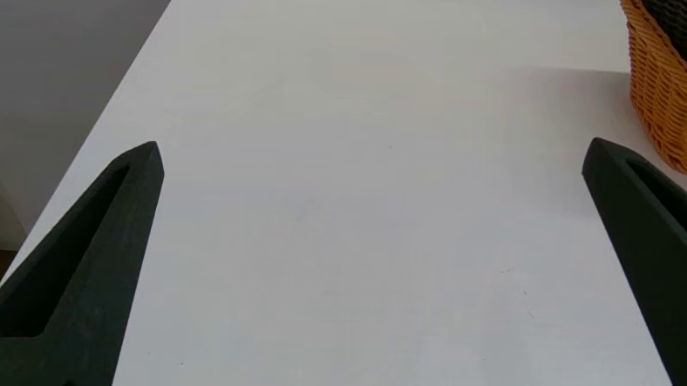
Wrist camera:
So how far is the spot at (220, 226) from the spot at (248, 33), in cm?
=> 26.7 centimetres
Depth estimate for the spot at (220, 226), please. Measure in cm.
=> 37.8 centimetres
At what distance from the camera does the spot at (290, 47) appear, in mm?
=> 554 millimetres
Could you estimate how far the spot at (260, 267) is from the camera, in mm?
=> 354 millimetres
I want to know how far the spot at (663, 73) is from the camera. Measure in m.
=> 0.427 metres
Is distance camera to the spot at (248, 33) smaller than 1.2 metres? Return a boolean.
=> true
